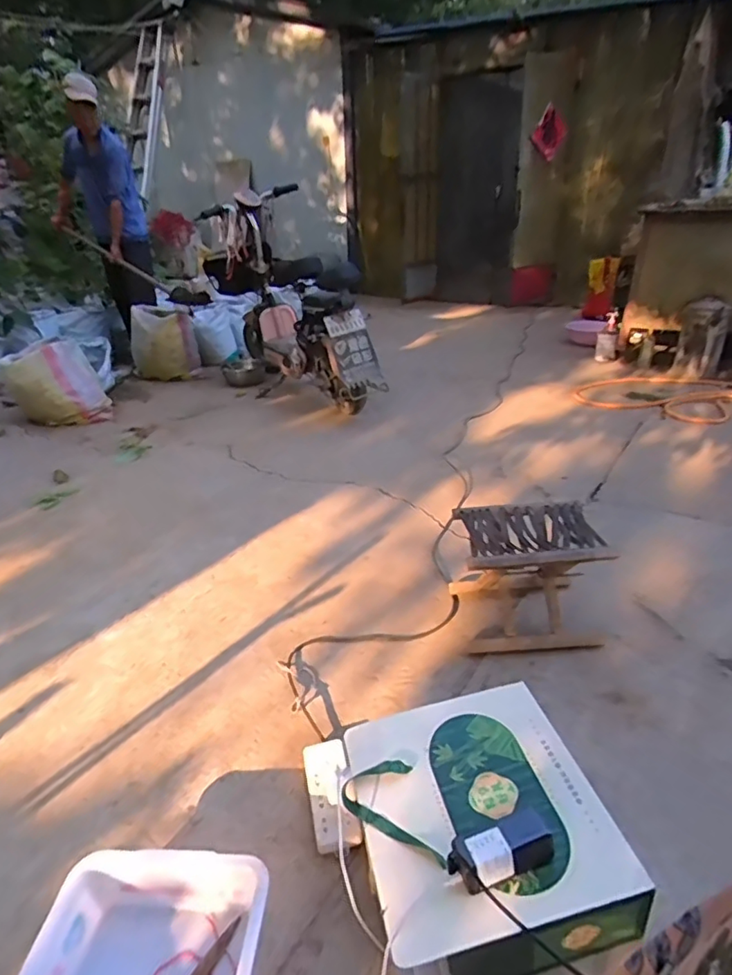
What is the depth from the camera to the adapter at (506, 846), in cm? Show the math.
Opposite edges: (448, 872), (549, 829)
Real span across the view ≈ 15.0 cm
Span in the image = √((549 - 448)² + (872 - 829)²) = 110 px
Focal length ≈ 550 px
Distance from the camera = focal length × real span / span in the image = 550 × 15.0 / 110 = 75.0 cm
